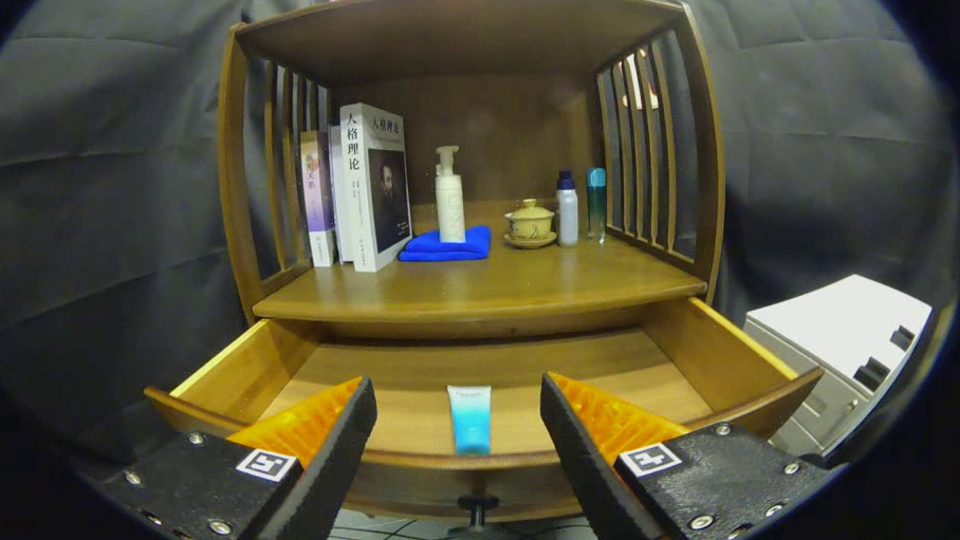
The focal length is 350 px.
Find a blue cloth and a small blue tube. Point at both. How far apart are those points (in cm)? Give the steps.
Blue cloth: at (426, 248), depth ≈ 53.3 cm
Small blue tube: at (468, 398), depth ≈ 32.7 cm
Difference across the image ≈ 18.2 cm
Depth difference = 53.3 - 32.7 = 20.6 cm
Total distance = √(difference across the image² + depth difference²) = √(18.2² + 20.6²) = 27.5 cm
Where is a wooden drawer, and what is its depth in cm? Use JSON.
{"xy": [676, 361], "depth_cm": 32.8}
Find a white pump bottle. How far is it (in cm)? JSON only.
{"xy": [449, 182], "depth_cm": 55.1}
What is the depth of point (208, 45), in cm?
74.9
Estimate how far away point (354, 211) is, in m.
0.466
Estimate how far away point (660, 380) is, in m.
0.308
